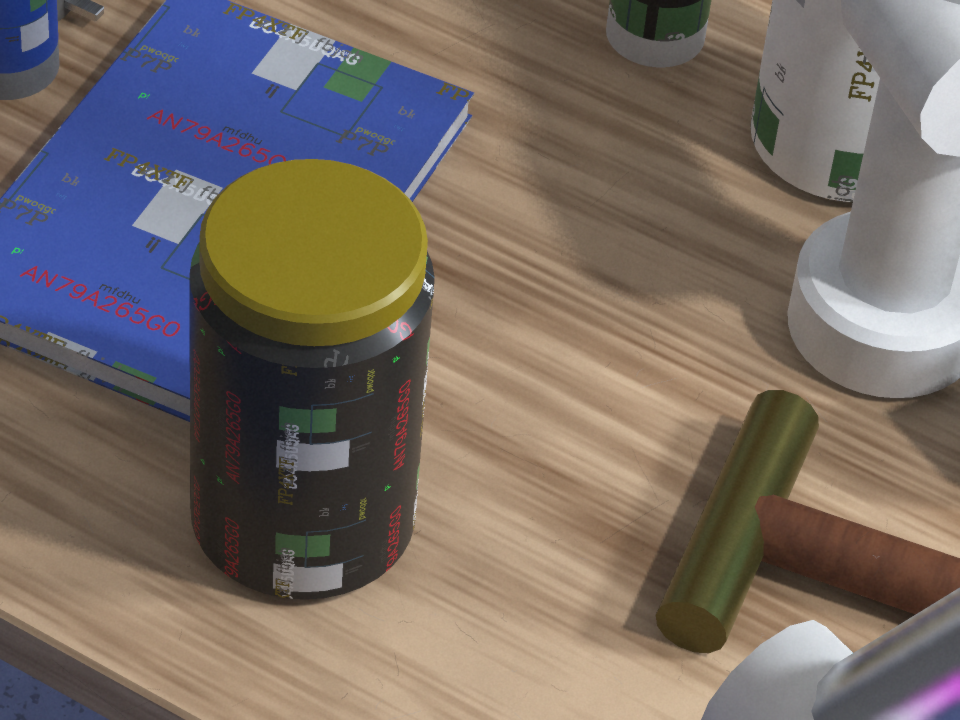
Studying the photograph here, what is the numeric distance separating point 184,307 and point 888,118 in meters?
0.278

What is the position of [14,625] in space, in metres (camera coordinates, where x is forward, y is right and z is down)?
(1.129, -0.166, 0.095)

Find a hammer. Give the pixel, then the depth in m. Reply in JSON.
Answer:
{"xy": [785, 536], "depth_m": 1.148}

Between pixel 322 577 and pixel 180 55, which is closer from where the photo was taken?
pixel 322 577

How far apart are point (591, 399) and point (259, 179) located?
0.662 ft

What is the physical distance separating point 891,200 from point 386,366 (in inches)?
8.81

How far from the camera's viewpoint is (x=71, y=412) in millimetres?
1194

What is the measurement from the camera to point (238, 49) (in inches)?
51.67

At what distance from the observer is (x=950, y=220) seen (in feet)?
3.853

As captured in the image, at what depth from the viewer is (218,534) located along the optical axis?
112.7 cm

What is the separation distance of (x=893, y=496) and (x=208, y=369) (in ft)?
0.922

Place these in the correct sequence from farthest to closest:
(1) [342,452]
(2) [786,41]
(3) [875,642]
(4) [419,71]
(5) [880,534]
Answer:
(4) [419,71], (2) [786,41], (5) [880,534], (1) [342,452], (3) [875,642]

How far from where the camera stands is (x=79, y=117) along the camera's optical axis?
1.280 meters

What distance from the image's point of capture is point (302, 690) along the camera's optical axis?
3.660ft

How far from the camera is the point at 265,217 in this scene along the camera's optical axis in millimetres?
1058

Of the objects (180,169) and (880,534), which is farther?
(180,169)

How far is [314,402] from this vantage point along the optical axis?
3.460 feet

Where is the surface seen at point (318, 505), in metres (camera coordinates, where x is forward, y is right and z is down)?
(1.096, -0.056, 0.050)
